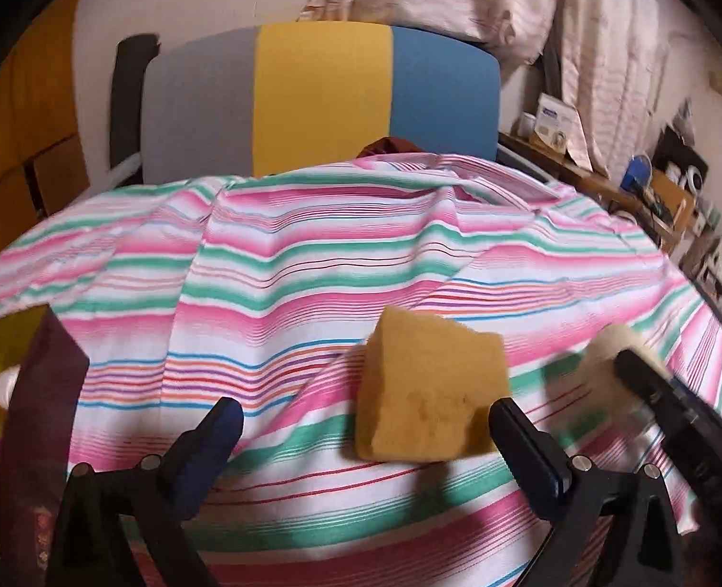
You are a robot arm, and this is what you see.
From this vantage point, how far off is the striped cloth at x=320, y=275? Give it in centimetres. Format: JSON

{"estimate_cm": 20.3}

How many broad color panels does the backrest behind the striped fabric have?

Three color panels

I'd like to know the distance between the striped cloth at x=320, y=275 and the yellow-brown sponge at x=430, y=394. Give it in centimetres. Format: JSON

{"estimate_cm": 12.2}

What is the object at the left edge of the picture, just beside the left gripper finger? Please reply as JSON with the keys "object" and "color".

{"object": "box", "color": "dark maroon"}

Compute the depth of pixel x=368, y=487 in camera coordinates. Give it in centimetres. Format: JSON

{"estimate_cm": 10.2}

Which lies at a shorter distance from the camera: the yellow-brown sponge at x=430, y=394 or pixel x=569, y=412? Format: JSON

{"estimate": "yellow-brown sponge at x=430, y=394"}

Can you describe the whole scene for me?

A gripper with dark fingers is reaching toward a yellow-brown block resting on a rumpled cloth with pink, green, white and blue stripes. Part of a dark maroon box is at the left, and another dark gripper finger comes in from the right near a pale, blurry object. Behind the cloth are a multicolored backrest, light patterned curtains and a cluttered surface along the right wall.

